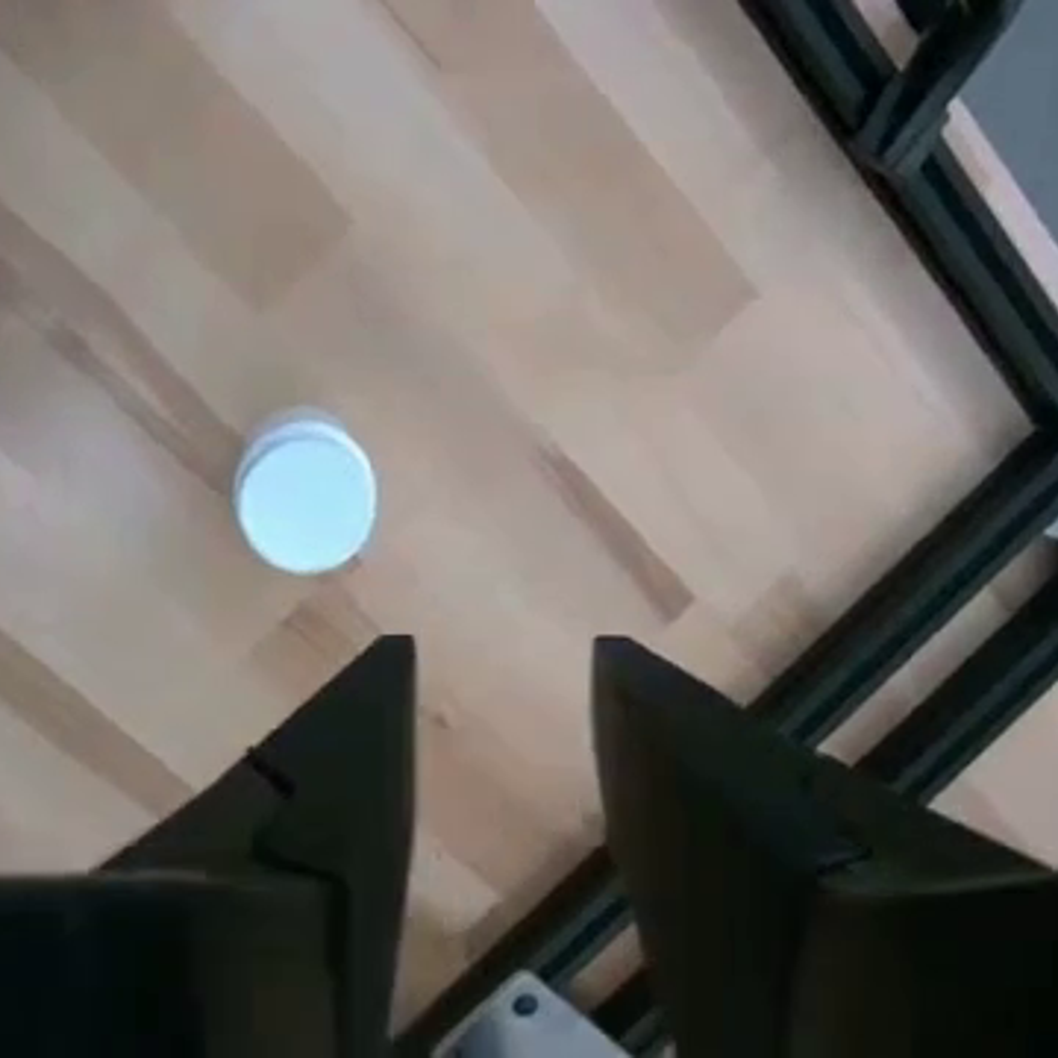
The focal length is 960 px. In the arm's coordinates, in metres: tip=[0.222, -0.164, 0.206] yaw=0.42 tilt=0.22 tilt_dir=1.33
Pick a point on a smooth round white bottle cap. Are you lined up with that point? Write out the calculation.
Smooth round white bottle cap: at (307, 474)
Spot straight below the gripper: (380, 454)
Gap right in the picture ≈ -0.024 m
Gap up in the picture ≈ 0.004 m
Picture right, in the arm's axes = (cos(yaw), sin(yaw)) = (cos(0.42), sin(0.42)) = (0.913, 0.408)
Picture up, in the arm's axes = (-sin(yaw), cos(yaw)) = (-0.408, 0.913)
Move = gap right · picture right + gap up · picture up = -0.024 · (0.913, 0.408) + 0.004 · (-0.408, 0.913) = (-0.024, -0.006) m
New position = tip + move = (0.222, -0.164) + (-0.024, -0.006) = (0.198, -0.170) m
Distance to move = √((-0.024)² + (-0.006)²) = 0.025 m
Lined up (within 0.02 m)? 0.025 ≥ 0.02, so no
